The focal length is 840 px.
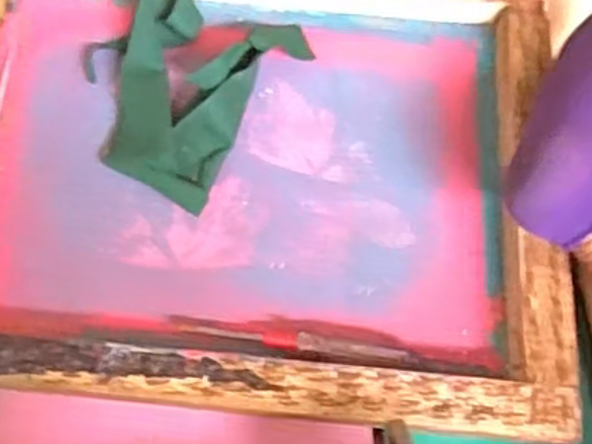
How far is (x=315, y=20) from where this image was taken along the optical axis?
0.71 metres

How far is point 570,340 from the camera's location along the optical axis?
61.5 cm

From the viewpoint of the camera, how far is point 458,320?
0.64 metres

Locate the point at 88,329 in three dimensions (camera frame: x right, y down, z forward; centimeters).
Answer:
(-14.7, 7.5, 58.4)

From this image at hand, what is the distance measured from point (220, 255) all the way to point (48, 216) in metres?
0.13

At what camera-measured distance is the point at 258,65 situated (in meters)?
0.67

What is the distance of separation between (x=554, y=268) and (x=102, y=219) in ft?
1.08

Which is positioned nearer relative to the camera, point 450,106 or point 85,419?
point 85,419

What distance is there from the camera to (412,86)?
688 mm

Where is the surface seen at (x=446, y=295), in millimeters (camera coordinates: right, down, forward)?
(107, 52, 650)

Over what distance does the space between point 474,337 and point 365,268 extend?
9.0 centimetres

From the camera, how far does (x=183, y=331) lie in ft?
1.98

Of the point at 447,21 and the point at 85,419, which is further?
the point at 447,21

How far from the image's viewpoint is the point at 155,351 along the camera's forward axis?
1.898ft

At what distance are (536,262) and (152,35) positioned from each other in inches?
13.24

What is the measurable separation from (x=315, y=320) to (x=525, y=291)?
0.487ft

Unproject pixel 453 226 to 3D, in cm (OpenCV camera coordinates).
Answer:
(11.6, 0.1, 66.2)

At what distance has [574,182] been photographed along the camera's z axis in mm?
595

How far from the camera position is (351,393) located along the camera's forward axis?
58.7cm

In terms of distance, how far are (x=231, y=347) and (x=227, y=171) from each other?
13.8 cm
